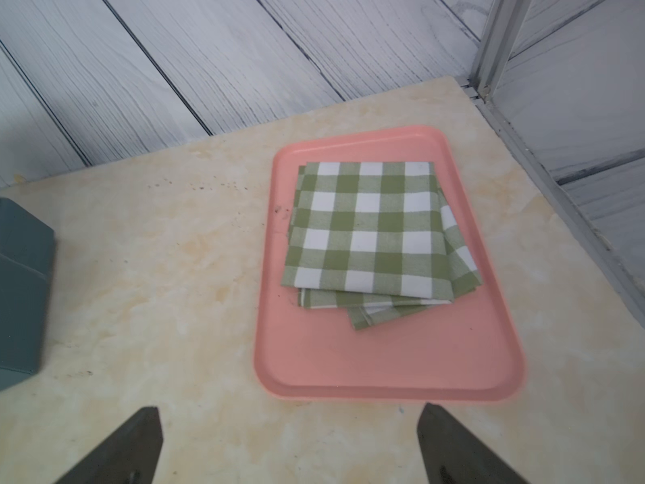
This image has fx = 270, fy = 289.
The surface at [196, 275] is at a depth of 29.8 cm.
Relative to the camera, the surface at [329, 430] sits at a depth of 21.2 cm.
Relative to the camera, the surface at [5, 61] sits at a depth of 34.2 cm.
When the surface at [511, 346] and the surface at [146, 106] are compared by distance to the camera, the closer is the surface at [511, 346].
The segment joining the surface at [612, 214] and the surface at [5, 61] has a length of 75.3 cm.
